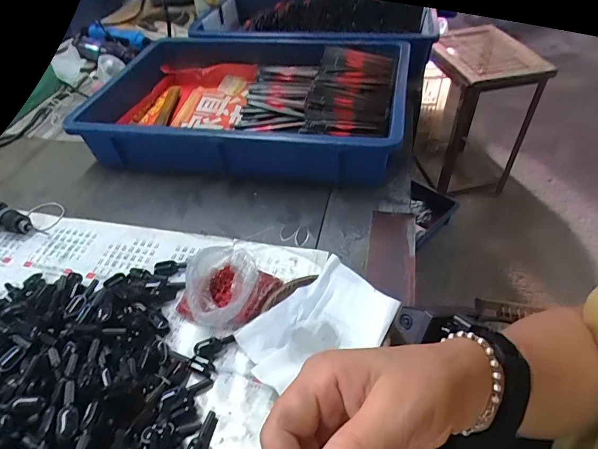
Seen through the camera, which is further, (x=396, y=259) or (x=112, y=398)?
(x=396, y=259)

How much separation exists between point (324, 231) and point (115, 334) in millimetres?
232

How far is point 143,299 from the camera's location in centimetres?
39.2

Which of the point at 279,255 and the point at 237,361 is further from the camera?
the point at 279,255

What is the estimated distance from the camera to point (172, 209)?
500mm

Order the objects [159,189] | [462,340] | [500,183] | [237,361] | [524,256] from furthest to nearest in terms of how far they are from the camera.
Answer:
[500,183]
[524,256]
[159,189]
[237,361]
[462,340]

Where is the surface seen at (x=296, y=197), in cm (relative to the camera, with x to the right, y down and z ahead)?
(-0.3, -3.3, 48.9)

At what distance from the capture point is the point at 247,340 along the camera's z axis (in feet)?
1.109

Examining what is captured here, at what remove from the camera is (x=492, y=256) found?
119.3cm

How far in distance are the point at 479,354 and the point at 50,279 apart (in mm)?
428

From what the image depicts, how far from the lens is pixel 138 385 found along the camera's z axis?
32.1 centimetres

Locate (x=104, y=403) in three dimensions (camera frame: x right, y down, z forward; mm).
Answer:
(-145, 133, 297)

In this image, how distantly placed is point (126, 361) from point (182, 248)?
0.145 metres

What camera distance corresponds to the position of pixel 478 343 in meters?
0.255

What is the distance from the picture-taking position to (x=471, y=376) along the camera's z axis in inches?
8.94

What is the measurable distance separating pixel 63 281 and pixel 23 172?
291mm

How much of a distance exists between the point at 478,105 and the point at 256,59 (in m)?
0.746

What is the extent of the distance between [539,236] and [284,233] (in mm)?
1102

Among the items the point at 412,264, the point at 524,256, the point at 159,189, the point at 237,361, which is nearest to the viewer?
the point at 237,361

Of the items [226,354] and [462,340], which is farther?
[226,354]

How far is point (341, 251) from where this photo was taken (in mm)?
428

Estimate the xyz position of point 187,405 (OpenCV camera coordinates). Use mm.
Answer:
(-89, 144, 317)

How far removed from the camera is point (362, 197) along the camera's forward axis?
0.473 metres
